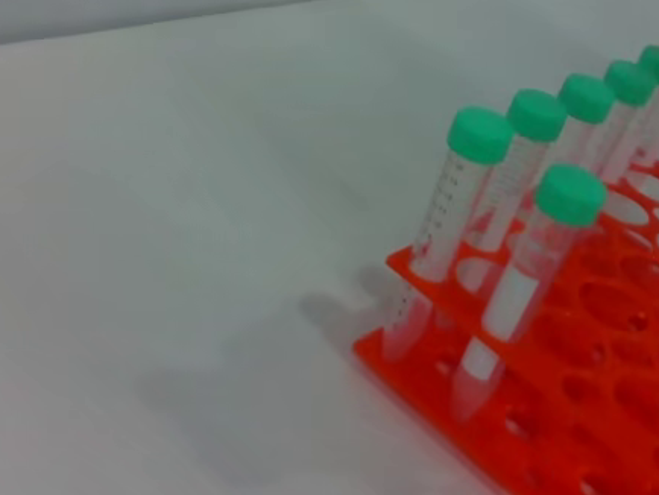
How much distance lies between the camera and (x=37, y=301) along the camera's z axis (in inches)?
13.91

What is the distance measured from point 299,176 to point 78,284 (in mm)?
141

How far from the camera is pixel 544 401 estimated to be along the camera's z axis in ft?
1.200

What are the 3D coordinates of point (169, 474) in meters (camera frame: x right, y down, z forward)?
(-0.052, 0.074, 0.309)

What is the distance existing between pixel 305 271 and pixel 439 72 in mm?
254

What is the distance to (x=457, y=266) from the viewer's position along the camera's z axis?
355 mm

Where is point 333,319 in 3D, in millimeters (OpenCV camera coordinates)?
(2, 30, 390)

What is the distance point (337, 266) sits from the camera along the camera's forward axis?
0.419m

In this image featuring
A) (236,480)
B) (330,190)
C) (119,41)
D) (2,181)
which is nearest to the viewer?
(236,480)

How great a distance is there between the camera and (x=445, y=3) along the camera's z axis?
71.6 centimetres

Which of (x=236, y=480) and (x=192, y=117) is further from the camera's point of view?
(x=192, y=117)

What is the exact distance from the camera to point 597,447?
0.358m

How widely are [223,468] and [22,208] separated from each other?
5.90 inches

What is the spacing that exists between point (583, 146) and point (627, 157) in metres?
0.066

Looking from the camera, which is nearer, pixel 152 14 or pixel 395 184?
pixel 395 184

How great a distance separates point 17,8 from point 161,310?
0.727ft

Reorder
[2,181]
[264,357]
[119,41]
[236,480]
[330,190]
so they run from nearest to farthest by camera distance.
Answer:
1. [236,480]
2. [264,357]
3. [2,181]
4. [330,190]
5. [119,41]

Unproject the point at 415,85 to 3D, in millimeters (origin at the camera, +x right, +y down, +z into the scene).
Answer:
(55, -104, 587)

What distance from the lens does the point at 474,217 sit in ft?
1.178

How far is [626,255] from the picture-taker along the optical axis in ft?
1.306

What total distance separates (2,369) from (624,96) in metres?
0.264

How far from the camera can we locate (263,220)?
16.97 inches

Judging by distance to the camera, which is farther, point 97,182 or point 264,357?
point 97,182
